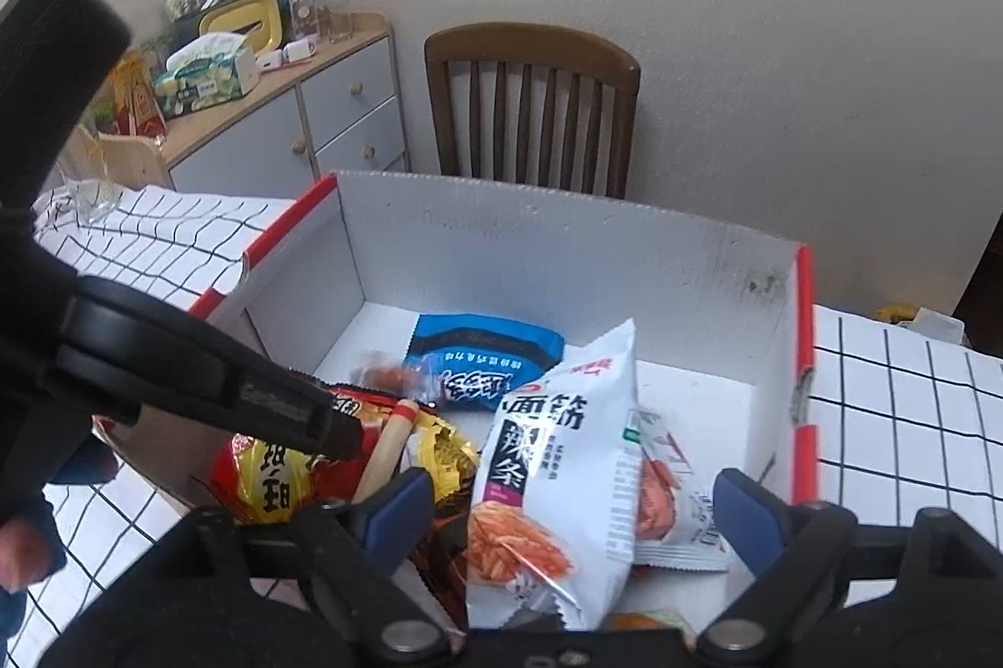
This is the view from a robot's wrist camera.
Let's figure out how wide the white spicy-strip bag near (x=553, y=514) is. Report lengths in mm. Use a full sentence.
The span of the white spicy-strip bag near (x=553, y=514) from edge to edge is 60 mm.
